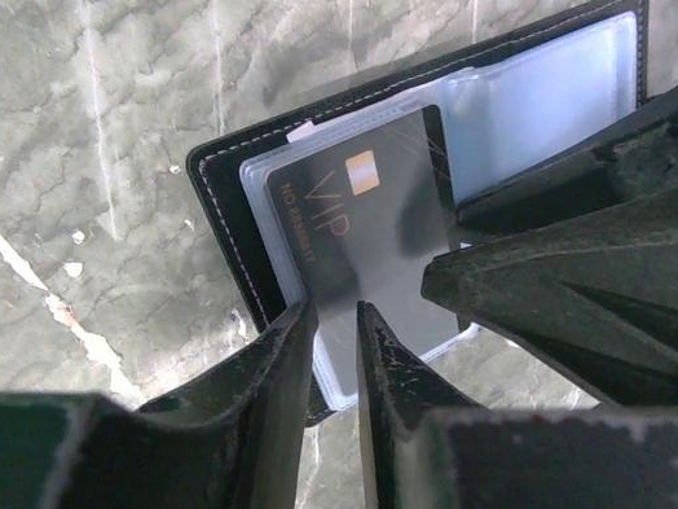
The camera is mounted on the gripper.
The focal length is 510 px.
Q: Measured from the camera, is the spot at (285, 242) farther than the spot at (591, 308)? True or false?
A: true
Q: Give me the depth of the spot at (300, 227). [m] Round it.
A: 0.14
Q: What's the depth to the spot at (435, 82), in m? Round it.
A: 0.14
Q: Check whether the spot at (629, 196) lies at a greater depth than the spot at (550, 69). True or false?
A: false
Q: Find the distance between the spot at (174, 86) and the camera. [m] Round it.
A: 0.12
